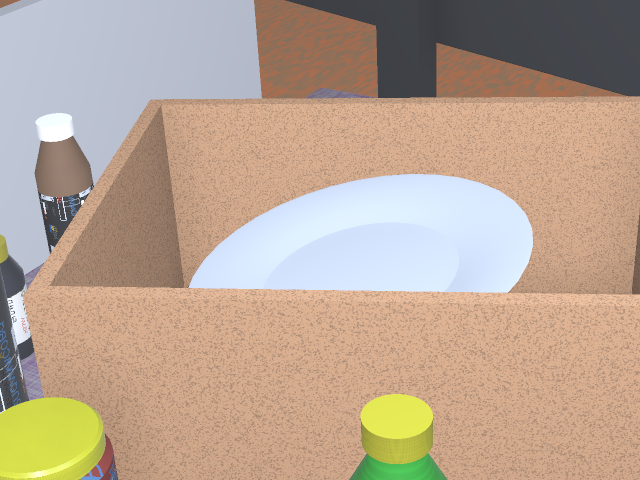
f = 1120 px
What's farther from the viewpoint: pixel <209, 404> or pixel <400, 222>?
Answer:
pixel <400, 222>
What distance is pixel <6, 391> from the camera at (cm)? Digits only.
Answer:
73.9
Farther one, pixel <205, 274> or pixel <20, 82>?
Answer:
pixel <20, 82>
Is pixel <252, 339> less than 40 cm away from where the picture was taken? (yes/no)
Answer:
no
